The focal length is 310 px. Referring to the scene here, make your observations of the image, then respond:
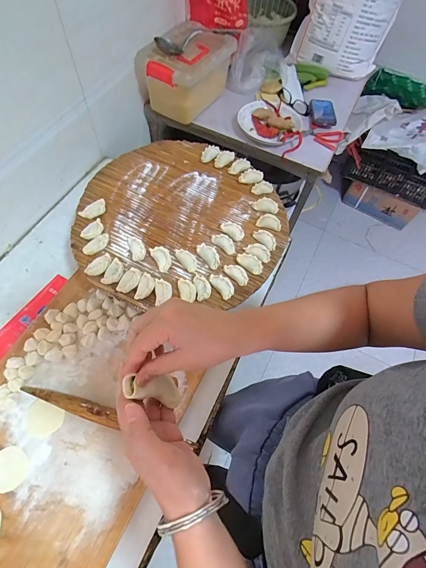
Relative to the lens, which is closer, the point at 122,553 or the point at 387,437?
the point at 387,437

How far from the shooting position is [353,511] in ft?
0.73

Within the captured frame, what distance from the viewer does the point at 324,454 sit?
0.933 ft

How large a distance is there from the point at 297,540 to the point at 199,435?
342 mm

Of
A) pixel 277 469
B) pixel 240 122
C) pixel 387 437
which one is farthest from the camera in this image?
pixel 240 122

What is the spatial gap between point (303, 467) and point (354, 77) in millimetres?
1314

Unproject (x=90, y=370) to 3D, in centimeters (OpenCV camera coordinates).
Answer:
(-24.5, 17.2, 61.0)

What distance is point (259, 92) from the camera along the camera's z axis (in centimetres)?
105.0

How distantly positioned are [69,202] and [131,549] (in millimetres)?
792

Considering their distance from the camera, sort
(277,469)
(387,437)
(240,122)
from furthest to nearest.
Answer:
(240,122) → (277,469) → (387,437)

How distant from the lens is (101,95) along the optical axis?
83.6 cm

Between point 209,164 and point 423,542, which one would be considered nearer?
point 423,542

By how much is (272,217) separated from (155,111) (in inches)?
24.57

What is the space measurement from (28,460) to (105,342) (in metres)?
0.23

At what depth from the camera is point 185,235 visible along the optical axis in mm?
664

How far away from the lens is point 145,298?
58.5 cm

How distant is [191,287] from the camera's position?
0.58m

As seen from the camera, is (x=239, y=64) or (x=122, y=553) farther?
(x=239, y=64)

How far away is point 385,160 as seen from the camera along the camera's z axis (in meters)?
1.53

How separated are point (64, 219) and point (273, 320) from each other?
2.362ft

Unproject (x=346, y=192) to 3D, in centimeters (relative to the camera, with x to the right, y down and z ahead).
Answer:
(79.6, -54.5, 182.1)

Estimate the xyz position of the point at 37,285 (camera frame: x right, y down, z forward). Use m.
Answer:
(-0.412, 0.003, 0.718)

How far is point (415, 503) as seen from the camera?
0.644 ft
